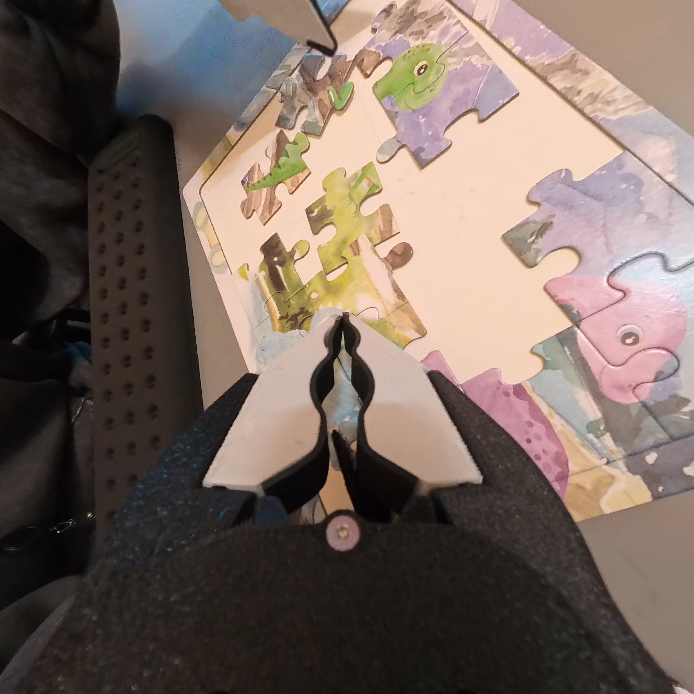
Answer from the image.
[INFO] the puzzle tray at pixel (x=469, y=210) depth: 13.2cm
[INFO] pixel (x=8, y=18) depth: 20.3cm
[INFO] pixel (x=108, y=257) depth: 24.6cm
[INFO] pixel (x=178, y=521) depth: 5.7cm
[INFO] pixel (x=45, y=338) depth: 37.4cm
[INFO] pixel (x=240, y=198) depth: 20.9cm
